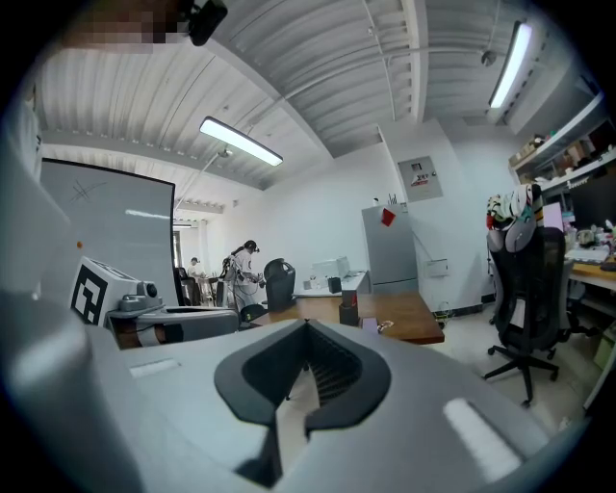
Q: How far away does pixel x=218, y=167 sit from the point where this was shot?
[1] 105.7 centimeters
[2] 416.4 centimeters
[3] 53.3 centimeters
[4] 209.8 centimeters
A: 4
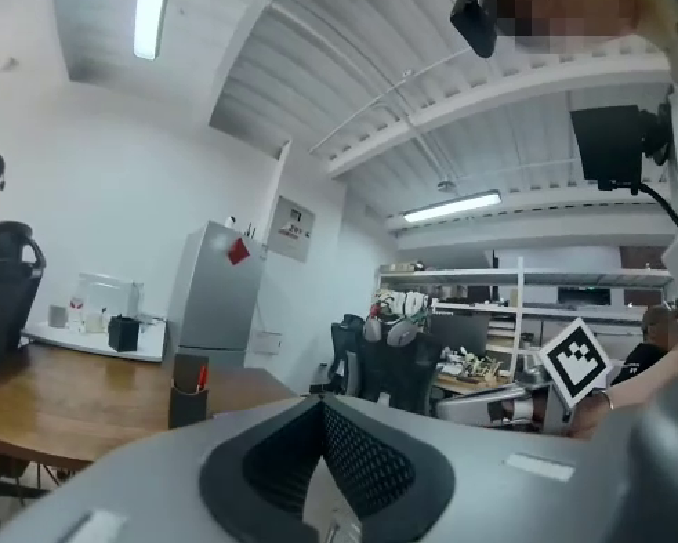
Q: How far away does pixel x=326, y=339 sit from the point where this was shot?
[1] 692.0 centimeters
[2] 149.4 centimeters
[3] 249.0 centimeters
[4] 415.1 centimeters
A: 3
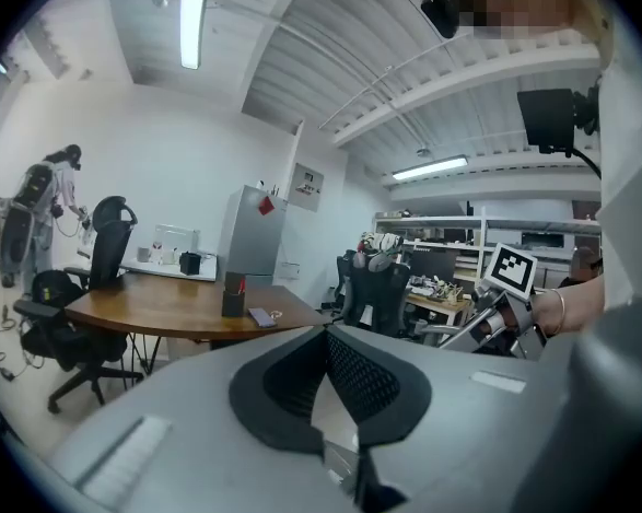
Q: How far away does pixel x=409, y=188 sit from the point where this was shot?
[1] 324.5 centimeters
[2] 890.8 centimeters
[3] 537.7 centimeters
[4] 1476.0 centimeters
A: 1
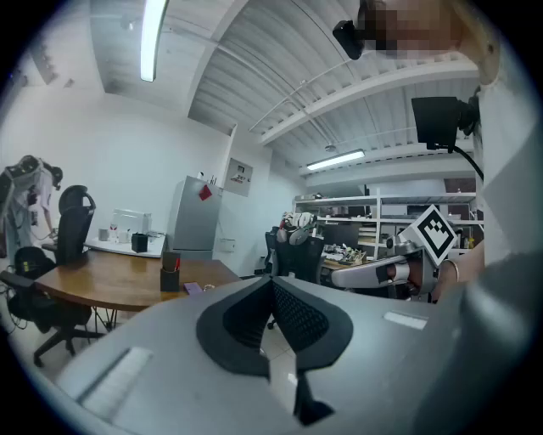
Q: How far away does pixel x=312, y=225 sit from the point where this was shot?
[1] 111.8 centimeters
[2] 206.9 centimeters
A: 1
